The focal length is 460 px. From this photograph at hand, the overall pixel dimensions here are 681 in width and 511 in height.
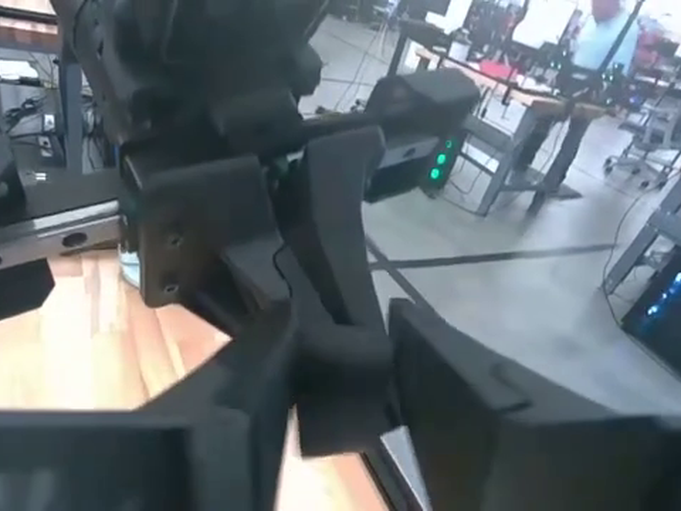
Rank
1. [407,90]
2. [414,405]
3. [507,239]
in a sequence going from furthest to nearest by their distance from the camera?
1. [507,239]
2. [407,90]
3. [414,405]

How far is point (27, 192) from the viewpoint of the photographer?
0.111 meters

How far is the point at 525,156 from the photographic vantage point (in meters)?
3.515

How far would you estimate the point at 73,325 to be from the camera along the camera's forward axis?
493mm

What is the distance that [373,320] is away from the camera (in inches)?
4.74

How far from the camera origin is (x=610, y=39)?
354.5 cm

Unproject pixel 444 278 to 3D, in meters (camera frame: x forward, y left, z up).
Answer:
(2.575, -0.559, -0.127)

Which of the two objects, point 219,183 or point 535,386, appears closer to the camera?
point 535,386

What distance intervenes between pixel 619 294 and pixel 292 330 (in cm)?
328.7

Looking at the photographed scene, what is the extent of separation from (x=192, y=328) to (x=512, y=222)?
3.314m

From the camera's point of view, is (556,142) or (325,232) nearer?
(325,232)

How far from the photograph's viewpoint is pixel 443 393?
3.19 inches

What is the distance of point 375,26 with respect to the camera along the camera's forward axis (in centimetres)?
411.5

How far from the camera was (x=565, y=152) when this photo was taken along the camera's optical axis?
375.9cm

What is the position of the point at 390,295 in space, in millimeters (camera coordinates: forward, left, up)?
(2308, -241, -199)

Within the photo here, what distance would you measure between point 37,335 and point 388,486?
393 mm

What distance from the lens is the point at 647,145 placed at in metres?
4.424

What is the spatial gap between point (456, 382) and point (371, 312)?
0.154 feet

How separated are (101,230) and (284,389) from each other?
7.3cm

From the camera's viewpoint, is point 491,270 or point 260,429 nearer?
point 260,429

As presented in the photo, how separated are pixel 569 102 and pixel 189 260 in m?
3.862

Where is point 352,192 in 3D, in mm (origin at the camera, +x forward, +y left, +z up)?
(132, -3, 18)

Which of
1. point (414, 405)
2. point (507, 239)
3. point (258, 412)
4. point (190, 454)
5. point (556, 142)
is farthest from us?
point (556, 142)
